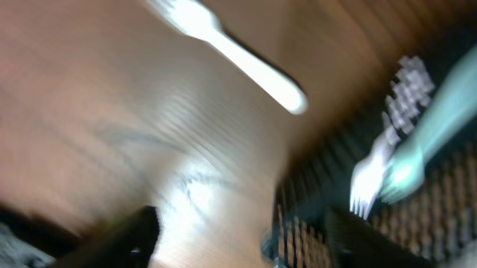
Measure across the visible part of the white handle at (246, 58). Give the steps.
True size ≈ 11.3 cm
Edges: (214, 31), (305, 108)
Size in the image = sqrt((305 - 214)^2 + (108 - 31)^2) = 119 px
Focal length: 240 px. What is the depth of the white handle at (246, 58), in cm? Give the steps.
Depth = focal length * true size / size in the image = 240 * 11.3 / 119 = 22.8 cm
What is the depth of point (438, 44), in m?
0.21
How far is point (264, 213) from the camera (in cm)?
28.5
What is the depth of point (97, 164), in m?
0.27
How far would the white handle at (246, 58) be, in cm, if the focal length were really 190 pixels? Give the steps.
Depth = focal length * true size / size in the image = 190 * 11.3 / 119 = 18.0 cm
